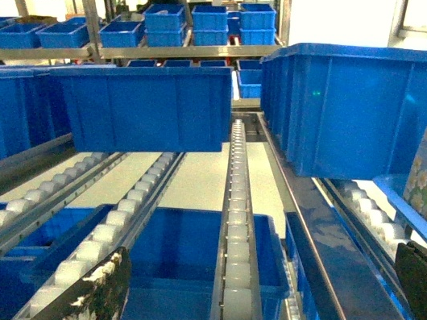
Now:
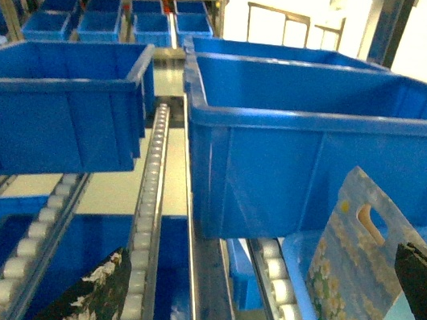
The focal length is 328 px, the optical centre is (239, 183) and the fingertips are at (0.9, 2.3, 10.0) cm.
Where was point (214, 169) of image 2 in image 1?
[310, 101]
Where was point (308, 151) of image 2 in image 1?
[397, 84]
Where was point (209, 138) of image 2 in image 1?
[308, 69]
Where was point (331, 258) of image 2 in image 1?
out of view
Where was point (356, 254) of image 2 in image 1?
out of view
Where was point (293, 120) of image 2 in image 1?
[384, 51]
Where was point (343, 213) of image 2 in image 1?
out of view
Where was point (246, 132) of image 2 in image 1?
[341, 63]
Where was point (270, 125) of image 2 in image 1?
[363, 55]
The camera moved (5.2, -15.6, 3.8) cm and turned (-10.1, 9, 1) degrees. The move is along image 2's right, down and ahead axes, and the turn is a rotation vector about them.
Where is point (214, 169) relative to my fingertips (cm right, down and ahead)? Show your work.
Match in image 1: (310, 101)
Lens distortion: small
With the camera's turn undone = (310, 101) rotated by (10.1, -9, -1) degrees = (258, 38)
Parallax in y = 38 - 169 = -131 px
Pixels from centre = 38 - 183 = -145 px
Depth = (focal length * move down - pixels from centre * move ahead) / parallax = (328 * (-15.6) - (-145) * 3.8) / (-131) = (-5116.8 - (-551)) / (-131) = -4565.8 / (-131) = 34.9 cm
Right of the camera = (x - centre x) * depth / focal length = (214 - 239) * 34.9 / 328 = -2.7 cm
Down from the camera = (y - centre y) * depth / focal length = (169 - 183) * 34.9 / 328 = -1.5 cm
From the fingertips = (right, down, depth) - fingertips = (-2.7, -1.5, 34.9) - (0.9, 2.3, 10.0) = (-3.6, -3.8, 24.9) cm
Would the fingertips close on that exact spot? no
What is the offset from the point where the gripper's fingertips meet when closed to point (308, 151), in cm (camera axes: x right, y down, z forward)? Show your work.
Match in image 1: (397, 84)
Lens distortion: small
With the camera's turn undone = (397, 84) rotated by (10.1, -9, -1) degrees = (344, 23)
Parallax in y = 23 - 151 = -128 px
Pixels from centre = 23 - 183 = -160 px
Depth = (focal length * move down - pixels from centre * move ahead) / parallax = (328 * (-15.6) - (-160) * 3.8) / (-128) = (-5116.8 - (-608)) / (-128) = -4508.8 / (-128) = 35.2 cm
Right of the camera = (x - centre x) * depth / focal length = (308 - 239) * 35.2 / 328 = 7.4 cm
Down from the camera = (y - centre y) * depth / focal length = (151 - 183) * 35.2 / 328 = -3.4 cm
From the fingertips = (right, down, depth) - fingertips = (7.4, -3.4, 35.2) - (0.9, 2.3, 10.0) = (6.5, -5.7, 25.2) cm
Would the fingertips close on that exact spot? no
